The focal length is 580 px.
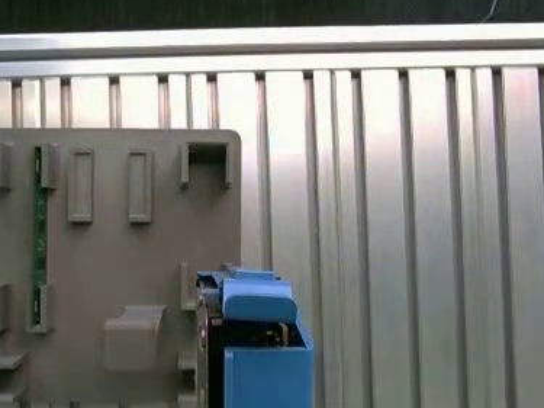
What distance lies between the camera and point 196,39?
1.536ft

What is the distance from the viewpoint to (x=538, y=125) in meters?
0.51

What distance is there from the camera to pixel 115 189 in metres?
0.44

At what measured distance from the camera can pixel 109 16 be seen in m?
1.27

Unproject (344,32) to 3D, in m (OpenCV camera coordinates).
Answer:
(0.058, -0.140, 0.484)

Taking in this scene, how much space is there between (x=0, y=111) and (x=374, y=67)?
12.09 inches

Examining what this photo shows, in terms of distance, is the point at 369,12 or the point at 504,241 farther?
the point at 369,12

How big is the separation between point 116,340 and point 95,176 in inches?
6.82

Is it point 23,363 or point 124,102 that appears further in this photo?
point 124,102

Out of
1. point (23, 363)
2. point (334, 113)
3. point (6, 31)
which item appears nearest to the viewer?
point (23, 363)

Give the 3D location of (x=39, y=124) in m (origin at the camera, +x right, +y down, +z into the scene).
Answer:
(-0.187, -0.064, 0.447)

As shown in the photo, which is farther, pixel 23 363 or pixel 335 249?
pixel 335 249

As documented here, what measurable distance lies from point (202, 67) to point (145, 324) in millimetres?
237

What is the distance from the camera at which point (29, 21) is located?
1240 mm

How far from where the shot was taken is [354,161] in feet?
1.59

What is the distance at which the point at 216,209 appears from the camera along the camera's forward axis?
1.499 feet

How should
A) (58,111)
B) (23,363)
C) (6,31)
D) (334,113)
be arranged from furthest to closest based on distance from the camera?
(6,31), (334,113), (58,111), (23,363)

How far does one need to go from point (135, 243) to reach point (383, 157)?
0.703ft

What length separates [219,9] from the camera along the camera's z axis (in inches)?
51.36

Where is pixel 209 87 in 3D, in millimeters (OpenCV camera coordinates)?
(-52, -95, 473)

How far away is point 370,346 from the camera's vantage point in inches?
18.75

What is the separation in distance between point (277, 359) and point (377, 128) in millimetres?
388

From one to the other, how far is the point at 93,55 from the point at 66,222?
0.14 metres
